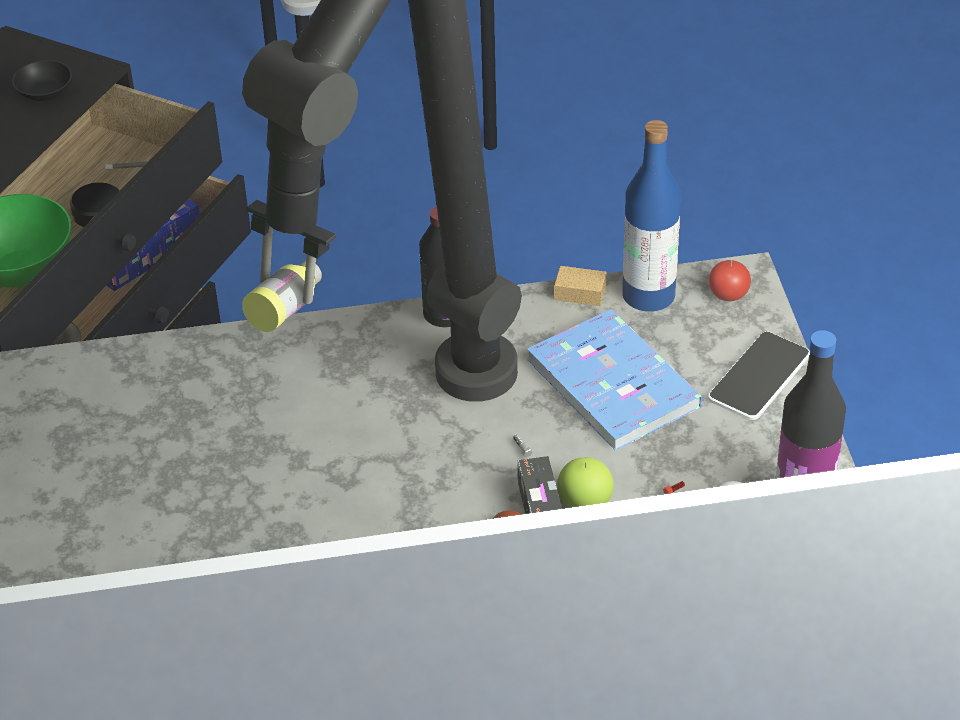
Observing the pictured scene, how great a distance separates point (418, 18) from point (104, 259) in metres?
1.044

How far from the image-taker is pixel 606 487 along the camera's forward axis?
2654 millimetres

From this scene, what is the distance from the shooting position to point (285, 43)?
228.7 centimetres

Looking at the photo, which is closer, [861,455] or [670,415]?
[670,415]

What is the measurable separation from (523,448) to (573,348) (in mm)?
191

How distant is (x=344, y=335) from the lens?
293.9 cm

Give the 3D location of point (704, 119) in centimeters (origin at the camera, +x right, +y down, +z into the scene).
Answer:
(48.5, -51.9, 449.4)

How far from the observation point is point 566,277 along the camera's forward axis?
9.748 ft

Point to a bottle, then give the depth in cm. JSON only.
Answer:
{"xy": [277, 297], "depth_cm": 240.2}

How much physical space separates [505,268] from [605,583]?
2.056 meters

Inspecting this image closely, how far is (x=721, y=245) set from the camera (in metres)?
4.198

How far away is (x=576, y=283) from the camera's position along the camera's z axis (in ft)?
9.716

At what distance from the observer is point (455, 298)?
8.990 feet

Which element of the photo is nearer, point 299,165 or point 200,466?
point 299,165

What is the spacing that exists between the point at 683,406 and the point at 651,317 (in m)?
0.197

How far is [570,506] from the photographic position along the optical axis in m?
2.665

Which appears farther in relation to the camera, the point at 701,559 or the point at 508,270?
the point at 508,270

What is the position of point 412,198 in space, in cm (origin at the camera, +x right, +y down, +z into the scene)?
(-14.0, -33.6, 432.6)
